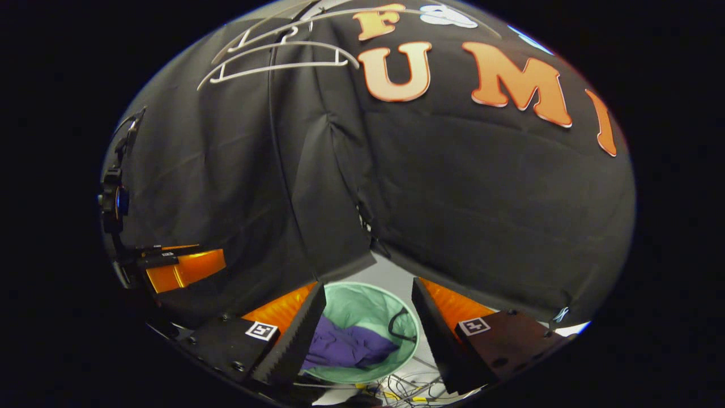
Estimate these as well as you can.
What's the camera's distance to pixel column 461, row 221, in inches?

The depth is 27.9 inches.

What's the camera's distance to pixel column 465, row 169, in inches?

The depth is 22.6 inches.

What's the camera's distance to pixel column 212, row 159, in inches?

The depth is 23.4 inches.

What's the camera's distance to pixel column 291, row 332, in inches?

The depth is 2.9 inches.

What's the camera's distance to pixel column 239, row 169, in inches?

The depth is 28.3 inches.

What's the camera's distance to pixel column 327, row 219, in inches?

The depth is 40.6 inches.

